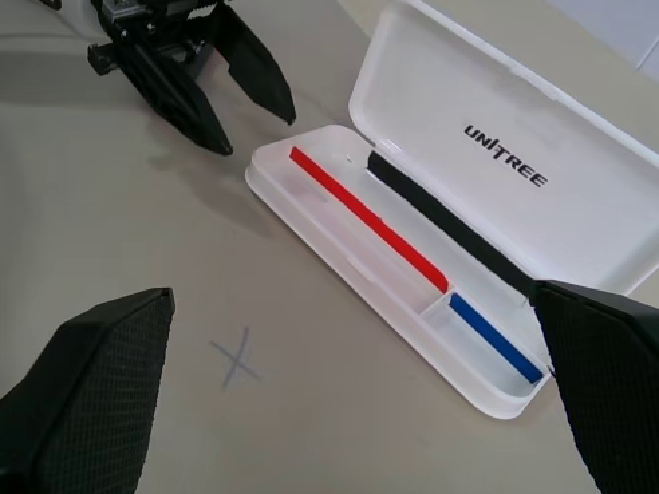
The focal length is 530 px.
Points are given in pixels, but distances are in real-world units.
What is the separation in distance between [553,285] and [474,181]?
0.714ft

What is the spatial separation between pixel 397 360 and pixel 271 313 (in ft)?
0.216

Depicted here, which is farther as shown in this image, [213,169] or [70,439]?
[213,169]

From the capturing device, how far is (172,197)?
0.283 meters

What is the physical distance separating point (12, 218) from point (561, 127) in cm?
26.8

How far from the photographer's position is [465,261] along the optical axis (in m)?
0.309

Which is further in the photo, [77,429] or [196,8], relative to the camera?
[196,8]

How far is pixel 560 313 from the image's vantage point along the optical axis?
0.093 meters

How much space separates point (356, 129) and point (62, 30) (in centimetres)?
21.4

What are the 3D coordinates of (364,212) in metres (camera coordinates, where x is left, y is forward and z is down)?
(-0.020, 0.297, -0.019)

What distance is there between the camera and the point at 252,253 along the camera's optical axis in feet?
0.904

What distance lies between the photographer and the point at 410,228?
31.6cm

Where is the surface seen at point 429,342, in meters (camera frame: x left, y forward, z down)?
(-0.047, 0.249, 0.045)

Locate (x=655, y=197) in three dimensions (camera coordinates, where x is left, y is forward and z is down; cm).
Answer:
(-14.9, 24.3, -2.3)

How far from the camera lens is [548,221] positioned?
28.5cm

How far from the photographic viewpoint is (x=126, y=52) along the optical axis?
10.43 inches

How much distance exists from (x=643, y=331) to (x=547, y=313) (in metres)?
0.026

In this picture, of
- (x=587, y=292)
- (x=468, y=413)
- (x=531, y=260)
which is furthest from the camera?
(x=531, y=260)

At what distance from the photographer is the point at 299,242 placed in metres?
0.291

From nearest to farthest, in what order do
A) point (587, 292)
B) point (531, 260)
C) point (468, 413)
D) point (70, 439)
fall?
point (70, 439)
point (587, 292)
point (468, 413)
point (531, 260)

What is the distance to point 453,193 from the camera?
319 millimetres

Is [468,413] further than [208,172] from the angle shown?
No

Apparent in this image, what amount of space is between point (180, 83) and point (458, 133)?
154 millimetres
